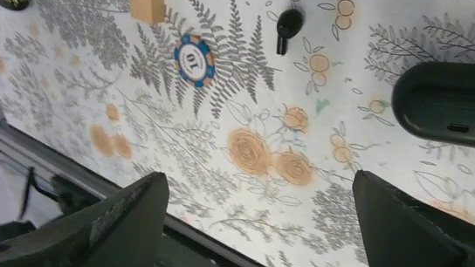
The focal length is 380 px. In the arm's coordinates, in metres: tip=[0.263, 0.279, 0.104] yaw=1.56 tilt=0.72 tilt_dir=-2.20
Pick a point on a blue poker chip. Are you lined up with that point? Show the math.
Blue poker chip: pixel (194, 61)
Going straight down, the gripper lands at: (360, 98)
Error right in the picture: about -0.130 m
Error up in the picture: about 0.002 m
Picture right, in the arm's axes = (cos(yaw), sin(yaw)) = (cos(1.56), sin(1.56)) = (0.011, 1.000)
Picture up, in the arm's axes = (-sin(yaw), cos(yaw)) = (-1.000, 0.011)
Move = error right * picture right + error up * picture up = -0.130 * (0.011, 1.000) + 0.002 * (-1.000, 0.011) = (-0.003, -0.130) m
Goal = tip + move = (0.263, 0.279) + (-0.003, -0.130) = (0.260, 0.149) m
Length of the move = sqrt((-0.003)^2 + (-0.130)^2) = 0.130 m
Lined up (within 0.02 m)? 0.130 >= 0.02, so no
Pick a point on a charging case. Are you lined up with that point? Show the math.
Charging case: pixel (471, 105)
Going straight down, the gripper lands at: (360, 98)
Error right in the picture: about 0.059 m
Error up in the picture: about 0.019 m
Picture right, in the arm's axes = (cos(yaw), sin(yaw)) = (cos(1.56), sin(1.56)) = (0.011, 1.000)
Picture up, in the arm's axes = (-sin(yaw), cos(yaw)) = (-1.000, 0.011)
Move = error right * picture right + error up * picture up = 0.059 * (0.011, 1.000) + 0.019 * (-1.000, 0.011) = (-0.018, 0.059) m
Goal = tip + move = (0.263, 0.279) + (-0.018, 0.059) = (0.245, 0.338) m
Length of the move = sqrt((-0.018)^2 + 0.059^2) = 0.062 m
Lined up (within 0.02 m)? 0.062 >= 0.02, so no
